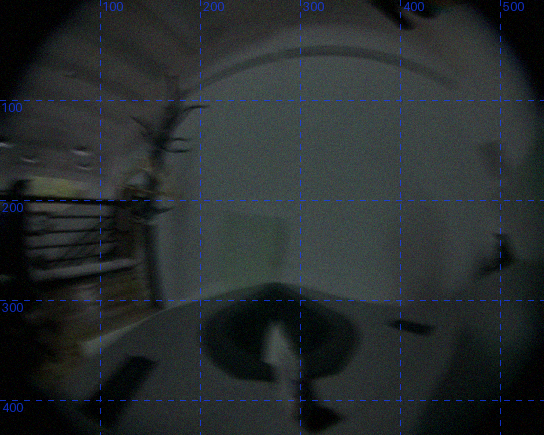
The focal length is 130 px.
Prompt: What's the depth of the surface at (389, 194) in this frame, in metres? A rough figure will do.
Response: Somewhere near 0.38 meters.

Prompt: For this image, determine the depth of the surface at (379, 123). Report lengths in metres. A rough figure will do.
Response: Around 0.37 meters.

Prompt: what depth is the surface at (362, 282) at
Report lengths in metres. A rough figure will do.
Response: 0.40 meters from the camera.

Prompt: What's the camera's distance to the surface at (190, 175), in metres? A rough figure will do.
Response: It's 0.69 meters away.

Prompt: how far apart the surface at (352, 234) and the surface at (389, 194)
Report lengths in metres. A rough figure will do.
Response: About 0.21 meters, straight-line.

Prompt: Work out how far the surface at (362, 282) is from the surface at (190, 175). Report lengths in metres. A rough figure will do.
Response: I'd say 1.03 meters.

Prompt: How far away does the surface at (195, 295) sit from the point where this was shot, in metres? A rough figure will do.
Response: The depth is 0.39 meters.

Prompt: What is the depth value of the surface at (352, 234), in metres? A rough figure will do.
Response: 0.42 meters, roughly.

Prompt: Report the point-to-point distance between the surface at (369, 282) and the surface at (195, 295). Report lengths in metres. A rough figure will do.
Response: Just about 0.66 meters.

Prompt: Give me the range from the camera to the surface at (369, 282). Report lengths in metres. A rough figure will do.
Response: 0.39 meters.

